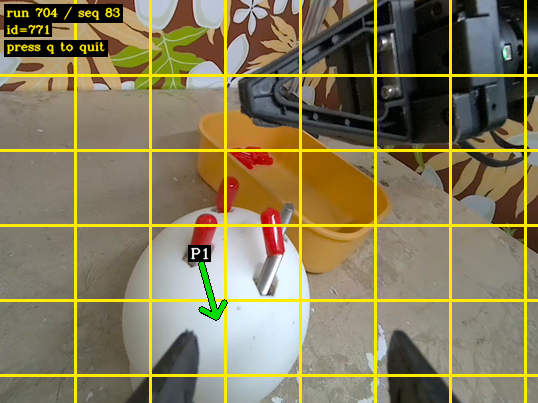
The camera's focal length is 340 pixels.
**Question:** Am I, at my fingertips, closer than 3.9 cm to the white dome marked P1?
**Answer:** Nope

